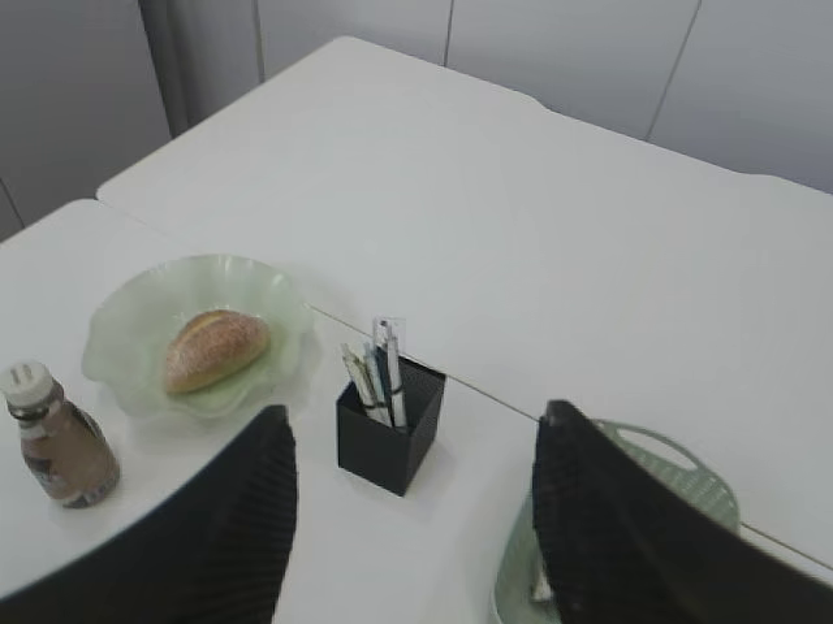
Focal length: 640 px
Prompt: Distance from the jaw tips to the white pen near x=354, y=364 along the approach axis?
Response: about 0.367 meters

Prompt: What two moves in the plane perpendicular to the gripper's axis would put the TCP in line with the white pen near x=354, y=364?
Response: 0.043 meters left; 0.211 meters down

